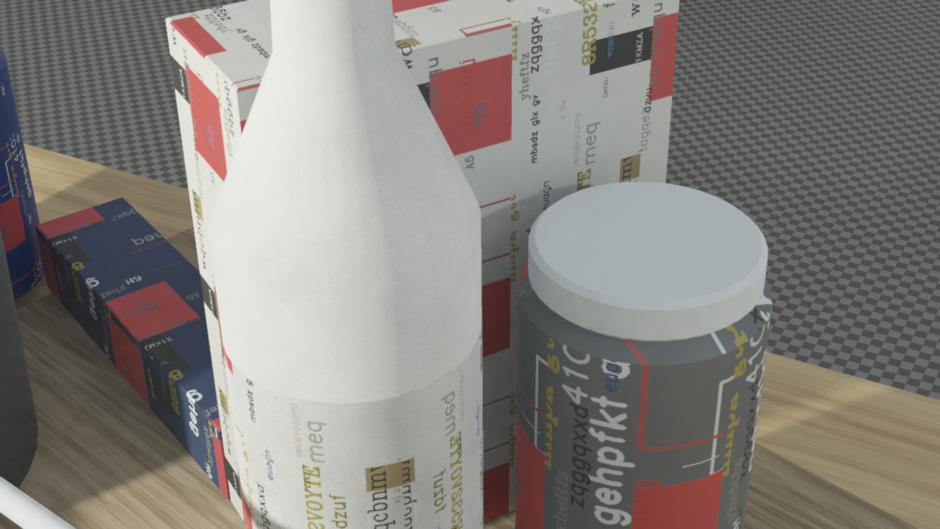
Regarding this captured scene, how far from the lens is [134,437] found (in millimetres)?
605

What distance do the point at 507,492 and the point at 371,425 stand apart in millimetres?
179

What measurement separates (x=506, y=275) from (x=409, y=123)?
0.14m

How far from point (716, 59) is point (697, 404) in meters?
2.25

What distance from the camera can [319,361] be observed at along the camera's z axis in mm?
376

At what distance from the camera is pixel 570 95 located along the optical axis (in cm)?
47.5

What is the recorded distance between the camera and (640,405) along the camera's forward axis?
1.434 ft

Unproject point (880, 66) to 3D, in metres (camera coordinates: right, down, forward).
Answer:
(0.752, -0.362, 2.581)

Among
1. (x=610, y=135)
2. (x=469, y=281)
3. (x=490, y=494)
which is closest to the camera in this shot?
(x=469, y=281)

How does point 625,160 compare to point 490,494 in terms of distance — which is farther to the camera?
point 490,494

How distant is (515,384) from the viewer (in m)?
0.53

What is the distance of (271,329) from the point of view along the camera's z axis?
37.5 centimetres

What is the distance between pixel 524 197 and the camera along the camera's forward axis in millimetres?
487

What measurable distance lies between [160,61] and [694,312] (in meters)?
2.33

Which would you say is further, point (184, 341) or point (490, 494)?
point (184, 341)

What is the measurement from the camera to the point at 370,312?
1.207ft

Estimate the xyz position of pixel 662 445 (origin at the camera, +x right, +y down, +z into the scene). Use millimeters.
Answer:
(61, 57, 446)

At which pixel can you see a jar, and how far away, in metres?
(640, 361), 0.429 metres
